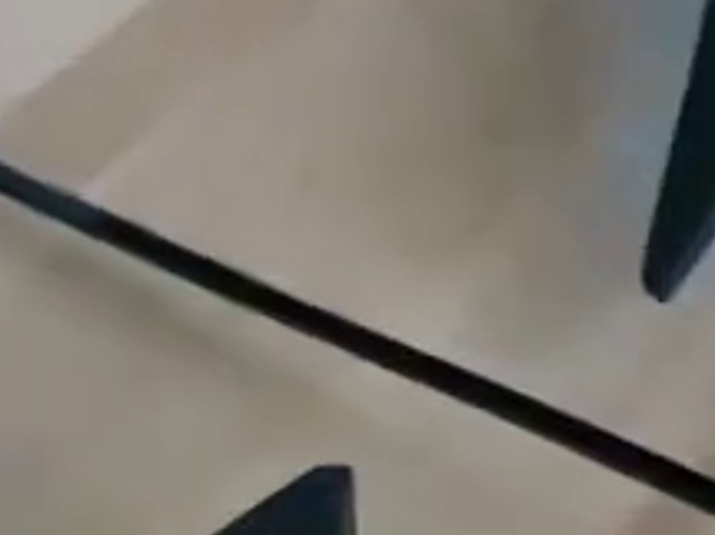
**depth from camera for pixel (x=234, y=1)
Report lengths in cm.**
16.8 centimetres.

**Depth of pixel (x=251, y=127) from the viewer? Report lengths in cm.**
16.3 centimetres.

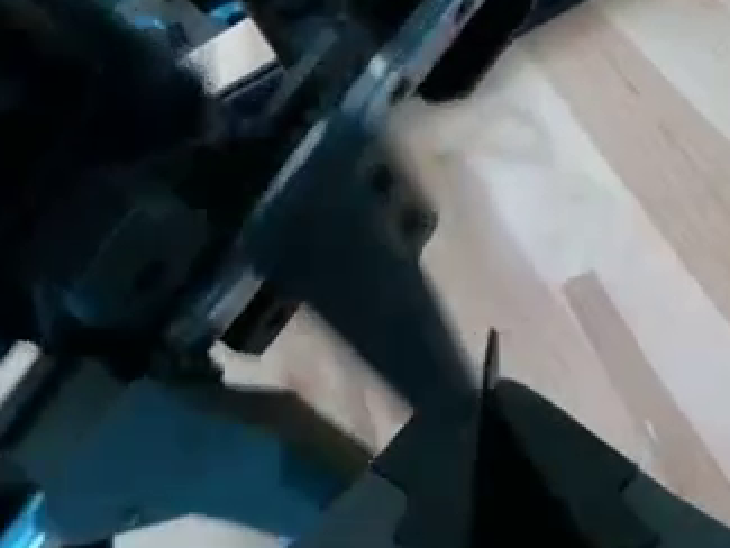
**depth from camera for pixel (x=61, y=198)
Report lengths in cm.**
11.4 centimetres.

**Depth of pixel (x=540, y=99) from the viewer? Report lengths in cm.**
34.6 centimetres.

